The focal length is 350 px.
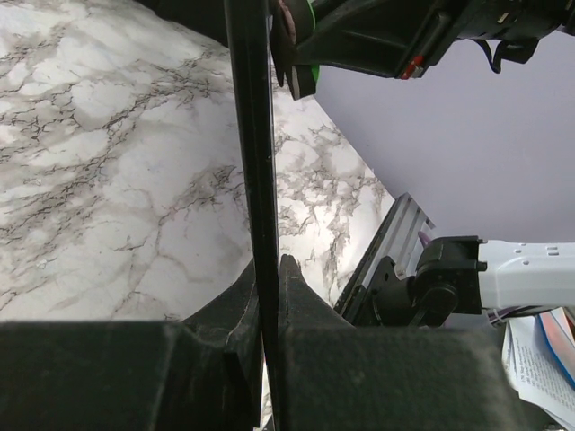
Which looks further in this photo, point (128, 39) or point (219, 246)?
point (128, 39)

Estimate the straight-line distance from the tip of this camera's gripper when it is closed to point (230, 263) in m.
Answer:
0.216

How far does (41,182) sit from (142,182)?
3.19 inches

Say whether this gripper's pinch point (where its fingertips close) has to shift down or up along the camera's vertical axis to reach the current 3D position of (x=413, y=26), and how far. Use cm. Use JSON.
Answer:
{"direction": "up", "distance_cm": 14.4}

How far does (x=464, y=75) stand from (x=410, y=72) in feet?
1.274

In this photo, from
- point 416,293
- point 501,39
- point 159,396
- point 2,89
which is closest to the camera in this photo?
point 159,396

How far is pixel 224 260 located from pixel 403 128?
0.450 meters

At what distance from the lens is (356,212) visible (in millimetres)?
561

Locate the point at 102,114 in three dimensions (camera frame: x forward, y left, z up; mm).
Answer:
(340, 182, 103)

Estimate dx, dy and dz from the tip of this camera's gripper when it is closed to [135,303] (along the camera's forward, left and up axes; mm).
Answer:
(129, 117, -48)

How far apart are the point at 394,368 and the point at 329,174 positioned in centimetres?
53.7

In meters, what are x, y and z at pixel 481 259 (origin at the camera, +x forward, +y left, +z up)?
(0.358, -0.196, -0.041)

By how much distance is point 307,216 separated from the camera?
473 mm

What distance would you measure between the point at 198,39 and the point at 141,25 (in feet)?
0.279

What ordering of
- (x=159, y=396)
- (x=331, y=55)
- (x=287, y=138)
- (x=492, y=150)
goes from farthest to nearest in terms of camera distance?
(x=492, y=150), (x=287, y=138), (x=331, y=55), (x=159, y=396)

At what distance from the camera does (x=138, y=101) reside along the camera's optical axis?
1.234ft

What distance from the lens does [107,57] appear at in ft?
1.234

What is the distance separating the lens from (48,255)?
25.4cm

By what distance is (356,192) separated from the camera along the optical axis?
590mm

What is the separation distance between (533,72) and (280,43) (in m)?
0.478

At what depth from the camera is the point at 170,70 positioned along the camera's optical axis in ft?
1.414

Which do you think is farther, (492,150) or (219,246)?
(492,150)

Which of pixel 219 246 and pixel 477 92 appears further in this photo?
pixel 477 92

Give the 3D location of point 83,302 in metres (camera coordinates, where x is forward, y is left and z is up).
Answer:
(0.255, 0.151, -0.060)

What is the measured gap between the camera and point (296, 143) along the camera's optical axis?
0.539m

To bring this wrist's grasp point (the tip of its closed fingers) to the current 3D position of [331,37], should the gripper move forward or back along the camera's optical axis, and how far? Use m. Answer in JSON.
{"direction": "forward", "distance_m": 0.075}

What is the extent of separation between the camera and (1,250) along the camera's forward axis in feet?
0.780
